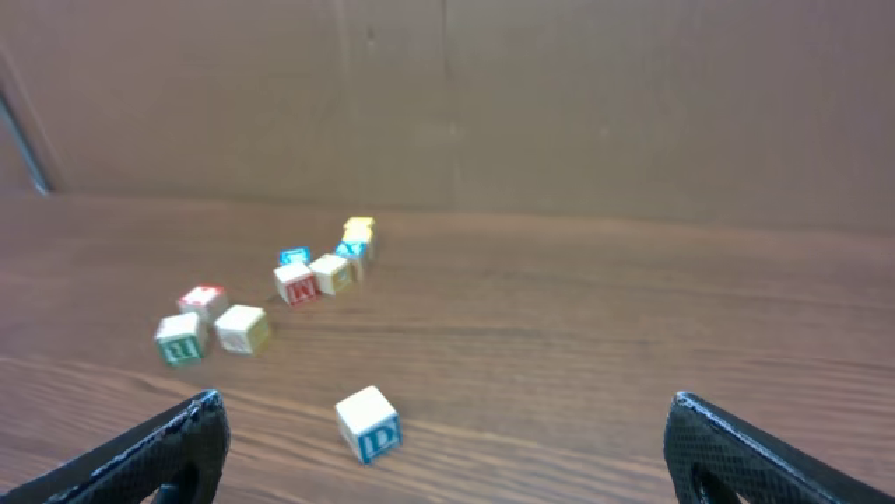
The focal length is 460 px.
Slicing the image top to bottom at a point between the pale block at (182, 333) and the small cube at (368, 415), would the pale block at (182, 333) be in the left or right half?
Left.
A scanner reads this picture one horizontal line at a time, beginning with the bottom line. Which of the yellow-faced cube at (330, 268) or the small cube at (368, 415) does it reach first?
The small cube.
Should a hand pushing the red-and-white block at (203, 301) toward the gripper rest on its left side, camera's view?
Yes.
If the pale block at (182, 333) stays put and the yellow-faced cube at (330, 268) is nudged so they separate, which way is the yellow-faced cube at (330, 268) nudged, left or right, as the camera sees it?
Right.
